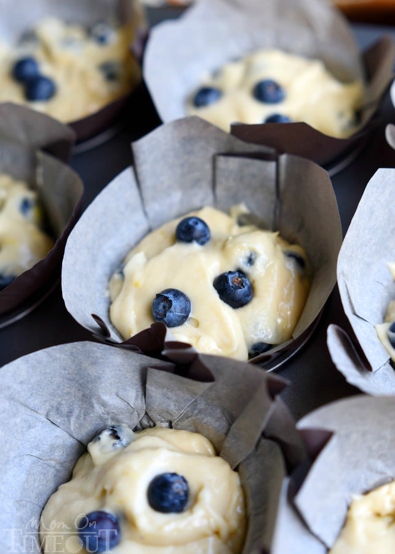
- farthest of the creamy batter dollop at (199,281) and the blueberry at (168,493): the creamy batter dollop
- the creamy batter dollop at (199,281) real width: 2.5 in
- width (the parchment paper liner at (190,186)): 3.3 in
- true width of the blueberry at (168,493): 0.4 in
